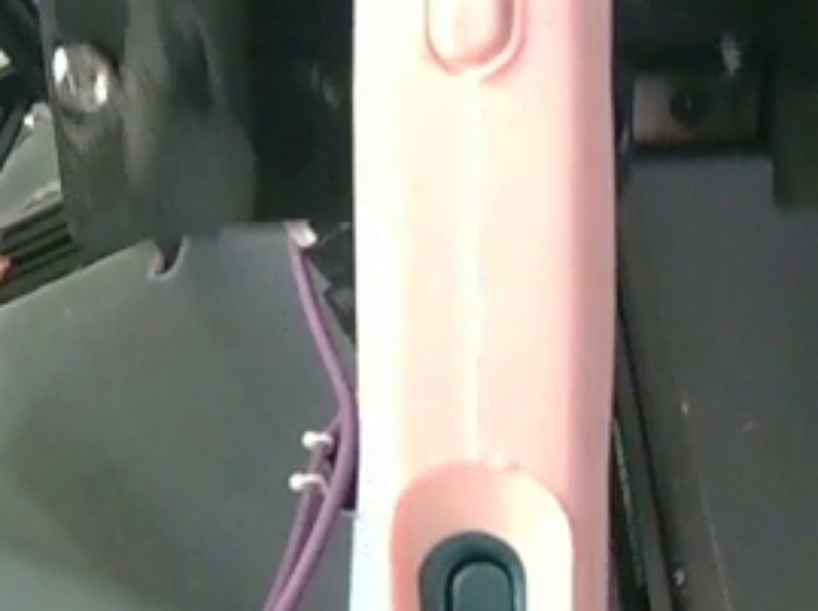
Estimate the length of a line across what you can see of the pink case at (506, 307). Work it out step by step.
Actual size: about 1.4 cm
Opposite edges: (358, 306), (611, 309)
Apparent size = sqrt((611 - 358)^2 + (309 - 306)^2) = 253 px
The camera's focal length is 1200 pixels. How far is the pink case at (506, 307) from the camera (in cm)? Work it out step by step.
Distance from the camera = focal length * actual size / apparent size = 1200 * 1.4 / 253 = 6.6 cm
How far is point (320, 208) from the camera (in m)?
0.157
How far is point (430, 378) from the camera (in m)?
0.067
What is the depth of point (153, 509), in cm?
66.9
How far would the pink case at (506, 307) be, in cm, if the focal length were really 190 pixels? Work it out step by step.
Distance from the camera = focal length * actual size / apparent size = 190 * 1.4 / 253 = 1.1 cm
